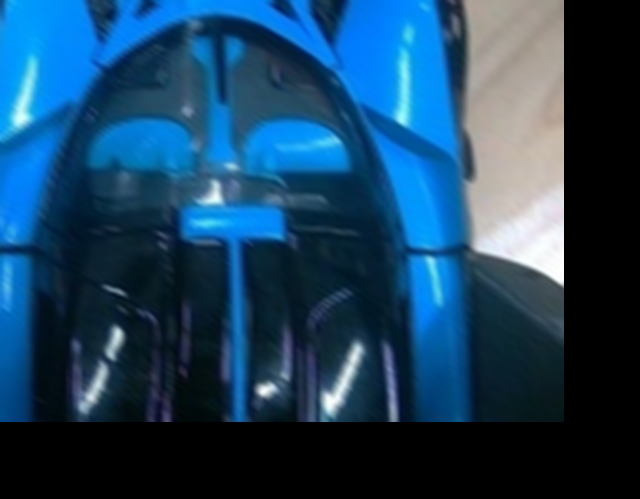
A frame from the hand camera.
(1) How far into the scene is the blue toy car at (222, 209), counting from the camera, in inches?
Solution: 3.1
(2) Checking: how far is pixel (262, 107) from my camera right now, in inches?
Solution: 3.3
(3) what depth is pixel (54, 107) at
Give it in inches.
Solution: 3.2
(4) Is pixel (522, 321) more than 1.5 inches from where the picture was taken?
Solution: Yes
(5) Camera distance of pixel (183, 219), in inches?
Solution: 3.1
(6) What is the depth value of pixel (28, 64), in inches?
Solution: 3.2
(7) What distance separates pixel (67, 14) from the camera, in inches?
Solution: 3.3
